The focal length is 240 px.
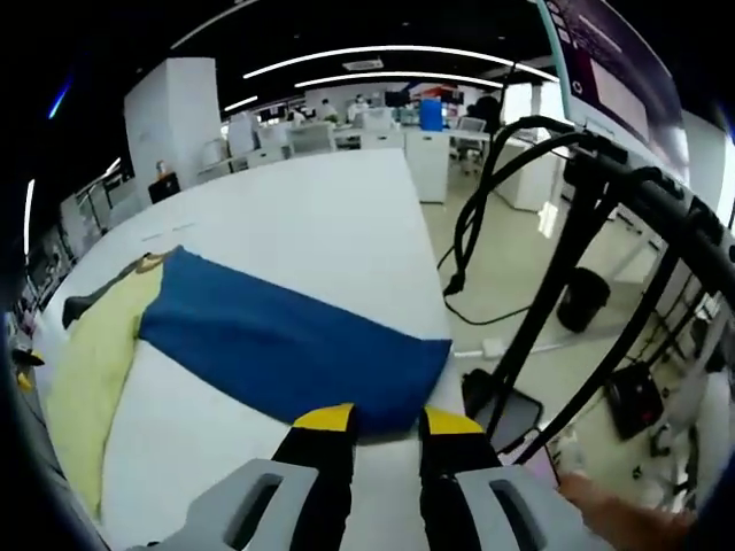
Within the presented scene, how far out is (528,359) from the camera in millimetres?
928

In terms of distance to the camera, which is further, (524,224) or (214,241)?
(524,224)

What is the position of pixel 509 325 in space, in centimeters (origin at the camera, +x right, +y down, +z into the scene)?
(64.9, 16.8, 108.0)

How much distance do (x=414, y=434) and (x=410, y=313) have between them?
95 mm

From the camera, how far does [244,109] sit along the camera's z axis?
381.5 cm

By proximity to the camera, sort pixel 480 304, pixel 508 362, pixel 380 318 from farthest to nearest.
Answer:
1. pixel 480 304
2. pixel 508 362
3. pixel 380 318

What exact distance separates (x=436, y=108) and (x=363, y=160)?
177.4 cm

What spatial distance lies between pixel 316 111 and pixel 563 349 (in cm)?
618.9

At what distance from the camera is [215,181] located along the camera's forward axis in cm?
80.6

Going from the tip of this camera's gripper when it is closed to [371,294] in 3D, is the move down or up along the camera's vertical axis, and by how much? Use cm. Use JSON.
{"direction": "up", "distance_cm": 5.3}

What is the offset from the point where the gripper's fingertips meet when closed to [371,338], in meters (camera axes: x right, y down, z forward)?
(-0.015, -0.027, 0.018)

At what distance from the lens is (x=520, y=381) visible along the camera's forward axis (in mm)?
859

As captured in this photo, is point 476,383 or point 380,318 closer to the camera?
point 380,318

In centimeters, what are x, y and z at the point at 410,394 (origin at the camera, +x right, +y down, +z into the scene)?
(1.6, 5.1, 11.3)

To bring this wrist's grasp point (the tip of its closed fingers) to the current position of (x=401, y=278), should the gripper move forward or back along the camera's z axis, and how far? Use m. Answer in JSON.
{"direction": "forward", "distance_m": 0.089}

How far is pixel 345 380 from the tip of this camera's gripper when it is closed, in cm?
3.1

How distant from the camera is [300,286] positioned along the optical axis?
0.219 metres

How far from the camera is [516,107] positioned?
10.262 feet

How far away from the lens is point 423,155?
189.3 centimetres

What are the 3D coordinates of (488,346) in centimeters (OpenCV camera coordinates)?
(48.5, 24.0, 98.1)

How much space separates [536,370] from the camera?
883 millimetres

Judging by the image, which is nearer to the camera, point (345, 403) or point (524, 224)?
point (345, 403)

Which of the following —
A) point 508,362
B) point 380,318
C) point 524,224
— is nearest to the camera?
point 380,318

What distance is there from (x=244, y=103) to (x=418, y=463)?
6.534 meters

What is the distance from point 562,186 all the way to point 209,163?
4.404 meters

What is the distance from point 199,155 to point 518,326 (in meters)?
3.746

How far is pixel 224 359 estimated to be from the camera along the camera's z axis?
5.55 inches
